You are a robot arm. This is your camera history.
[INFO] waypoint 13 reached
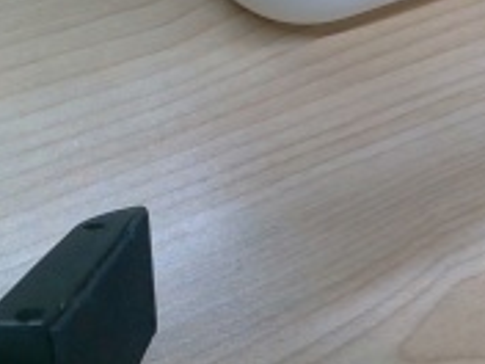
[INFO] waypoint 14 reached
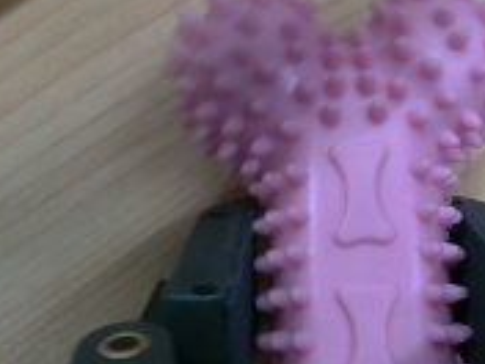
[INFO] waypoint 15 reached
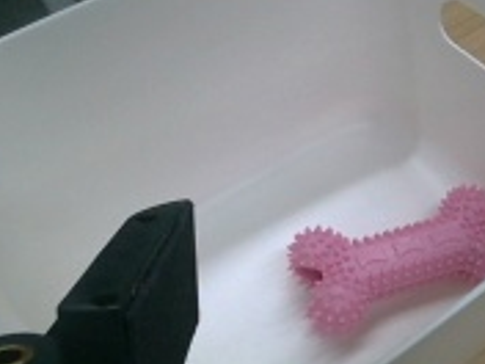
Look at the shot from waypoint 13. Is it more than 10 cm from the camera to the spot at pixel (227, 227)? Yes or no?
Yes
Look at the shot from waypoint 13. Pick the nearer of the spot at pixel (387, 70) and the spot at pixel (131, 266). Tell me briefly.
Closer: the spot at pixel (131, 266)
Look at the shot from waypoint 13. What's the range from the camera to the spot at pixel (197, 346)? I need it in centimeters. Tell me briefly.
Around 14.3 cm.
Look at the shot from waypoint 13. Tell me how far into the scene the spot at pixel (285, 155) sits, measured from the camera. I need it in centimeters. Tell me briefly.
Close to 16.6 cm.
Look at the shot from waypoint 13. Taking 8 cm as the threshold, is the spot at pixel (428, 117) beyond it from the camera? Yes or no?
Yes
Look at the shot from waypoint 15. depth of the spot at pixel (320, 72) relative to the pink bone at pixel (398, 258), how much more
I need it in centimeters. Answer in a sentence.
It's 4.7 cm farther away.
